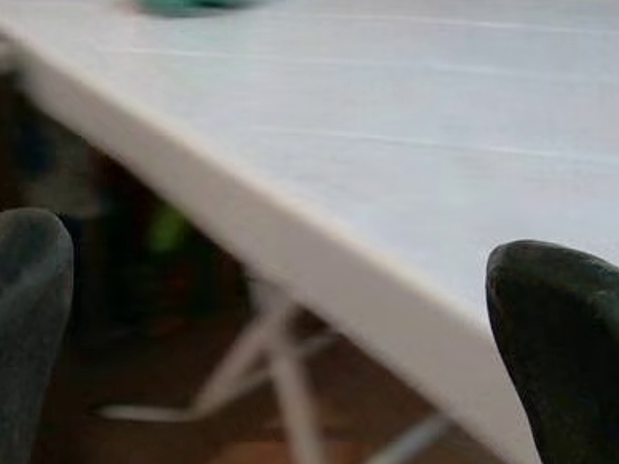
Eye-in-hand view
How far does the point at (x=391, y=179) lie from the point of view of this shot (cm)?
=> 28.2cm.
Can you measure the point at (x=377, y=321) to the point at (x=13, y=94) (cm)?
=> 33.5cm.
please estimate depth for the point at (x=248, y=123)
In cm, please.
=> 32.7cm.
